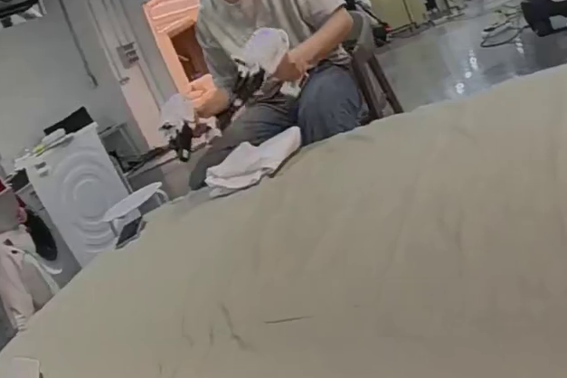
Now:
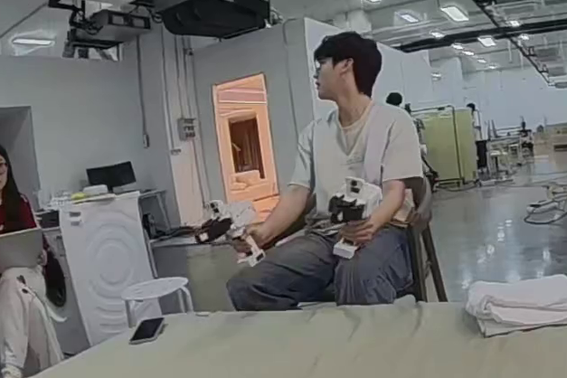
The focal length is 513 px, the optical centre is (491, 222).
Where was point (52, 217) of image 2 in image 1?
[21, 177]
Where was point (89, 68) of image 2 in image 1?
[17, 33]
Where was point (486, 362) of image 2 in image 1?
[436, 146]
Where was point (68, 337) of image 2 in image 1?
[65, 277]
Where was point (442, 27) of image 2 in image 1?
out of view
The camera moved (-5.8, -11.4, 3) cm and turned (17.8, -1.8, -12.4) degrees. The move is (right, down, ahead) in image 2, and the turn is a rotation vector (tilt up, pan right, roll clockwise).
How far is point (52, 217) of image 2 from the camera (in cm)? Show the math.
Same point in image 1: (21, 177)
Lens distortion: too large to triangulate
Depth by eye ≈ 210.2 cm
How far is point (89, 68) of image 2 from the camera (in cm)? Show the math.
Same point in image 1: (17, 33)
Lens distortion: too large to triangulate
Depth by eye ≈ 604.4 cm
